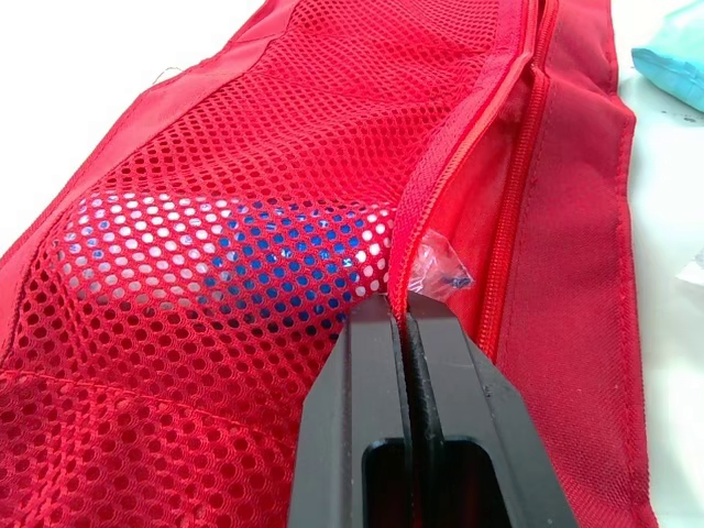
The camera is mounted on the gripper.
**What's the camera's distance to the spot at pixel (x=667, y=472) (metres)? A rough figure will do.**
Looks like 0.09 m.

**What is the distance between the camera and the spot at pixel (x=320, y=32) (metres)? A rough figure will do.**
Depth: 0.17 m.

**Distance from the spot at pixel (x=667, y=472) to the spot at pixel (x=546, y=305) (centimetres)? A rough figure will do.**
About 5 cm apart.

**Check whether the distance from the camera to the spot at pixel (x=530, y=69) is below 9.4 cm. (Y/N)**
N

